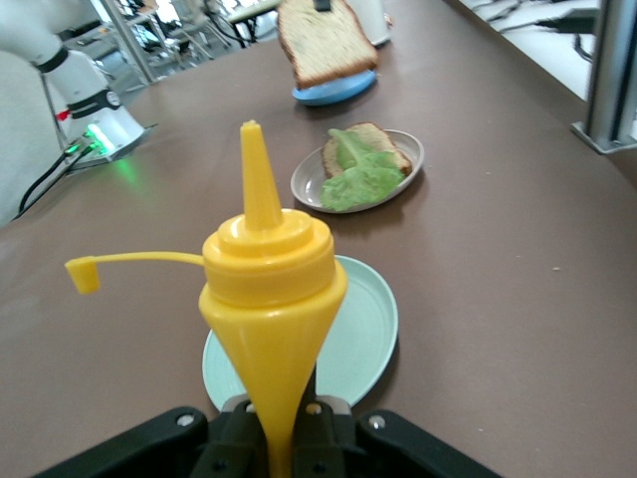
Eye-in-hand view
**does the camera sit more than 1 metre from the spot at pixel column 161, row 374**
no

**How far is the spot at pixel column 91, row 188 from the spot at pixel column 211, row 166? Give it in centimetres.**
The real-world distance between the spot at pixel column 91, row 188 and the spot at pixel column 211, row 166 is approximately 34.8 centimetres.

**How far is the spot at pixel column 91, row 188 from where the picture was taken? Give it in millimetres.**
The estimated depth of the spot at pixel column 91, row 188 from the camera is 908 millimetres.

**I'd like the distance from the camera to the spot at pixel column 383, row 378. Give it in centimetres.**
The distance between the lens and the spot at pixel column 383, row 378 is 33.7 centimetres.

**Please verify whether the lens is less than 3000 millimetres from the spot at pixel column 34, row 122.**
yes

